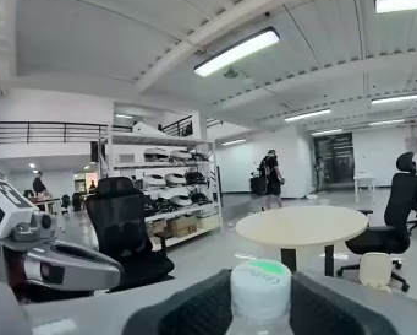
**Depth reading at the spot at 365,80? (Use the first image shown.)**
8.6ft

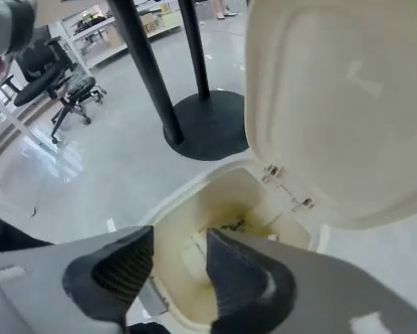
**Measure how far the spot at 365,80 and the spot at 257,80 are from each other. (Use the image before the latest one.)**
7.1ft

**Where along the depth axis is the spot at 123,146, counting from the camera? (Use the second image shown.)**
2.8ft

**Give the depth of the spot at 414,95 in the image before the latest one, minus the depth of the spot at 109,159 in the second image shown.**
4.1ft

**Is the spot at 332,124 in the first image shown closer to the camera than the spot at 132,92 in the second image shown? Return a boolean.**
false

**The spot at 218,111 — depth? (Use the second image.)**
2.5ft

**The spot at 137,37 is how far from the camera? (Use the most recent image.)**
1.1ft

